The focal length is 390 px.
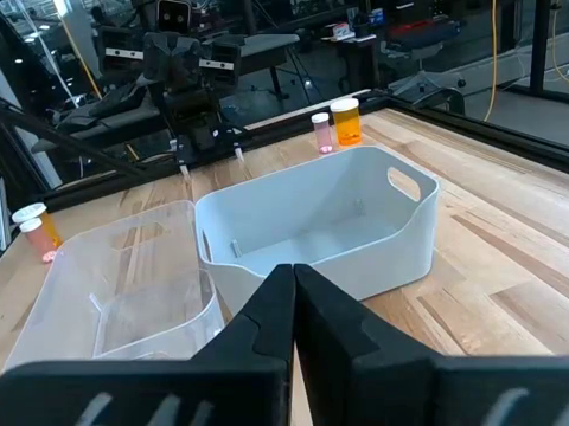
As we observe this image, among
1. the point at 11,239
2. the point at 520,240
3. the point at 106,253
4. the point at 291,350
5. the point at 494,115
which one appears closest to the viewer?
the point at 291,350

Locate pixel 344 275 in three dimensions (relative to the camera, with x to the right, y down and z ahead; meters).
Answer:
(0.046, 0.049, 0.303)

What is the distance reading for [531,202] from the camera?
1.299ft

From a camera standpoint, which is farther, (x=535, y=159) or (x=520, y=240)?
(x=535, y=159)

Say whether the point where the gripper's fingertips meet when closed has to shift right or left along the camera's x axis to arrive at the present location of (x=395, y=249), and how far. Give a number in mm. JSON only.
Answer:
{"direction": "right", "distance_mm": 82}

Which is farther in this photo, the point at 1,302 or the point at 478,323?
the point at 1,302

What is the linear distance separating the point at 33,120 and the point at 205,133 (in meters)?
0.29

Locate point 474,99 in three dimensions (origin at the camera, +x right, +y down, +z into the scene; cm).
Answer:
(163.6, -97.8, 340.7)

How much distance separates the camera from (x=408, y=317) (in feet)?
0.99

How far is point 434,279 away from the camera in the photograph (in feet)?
1.08

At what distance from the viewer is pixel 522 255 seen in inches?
13.15

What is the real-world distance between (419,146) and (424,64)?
3.84 m

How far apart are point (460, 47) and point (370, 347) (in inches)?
175.77

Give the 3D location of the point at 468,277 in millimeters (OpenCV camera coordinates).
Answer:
(151, 53, 325)

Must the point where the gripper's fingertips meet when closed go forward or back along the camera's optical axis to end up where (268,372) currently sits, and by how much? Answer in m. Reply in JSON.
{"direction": "back", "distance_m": 0.075}

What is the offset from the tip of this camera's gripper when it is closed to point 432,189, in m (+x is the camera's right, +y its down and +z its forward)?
(0.114, -0.037, 0.206)

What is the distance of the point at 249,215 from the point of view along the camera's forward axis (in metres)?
0.41

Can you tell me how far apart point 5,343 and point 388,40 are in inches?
101.26

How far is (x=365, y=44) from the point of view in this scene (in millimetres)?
2436

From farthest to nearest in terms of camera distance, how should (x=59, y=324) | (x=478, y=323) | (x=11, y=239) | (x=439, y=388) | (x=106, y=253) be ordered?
1. (x=11, y=239)
2. (x=106, y=253)
3. (x=59, y=324)
4. (x=478, y=323)
5. (x=439, y=388)

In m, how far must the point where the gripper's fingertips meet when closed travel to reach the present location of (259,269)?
0.29

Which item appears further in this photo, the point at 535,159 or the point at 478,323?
the point at 535,159

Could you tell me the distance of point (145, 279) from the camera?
1.389 feet

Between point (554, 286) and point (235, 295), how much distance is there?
0.24 m

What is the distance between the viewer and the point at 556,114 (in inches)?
107.98

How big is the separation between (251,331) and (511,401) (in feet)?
0.13

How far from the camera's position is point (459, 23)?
2440 mm
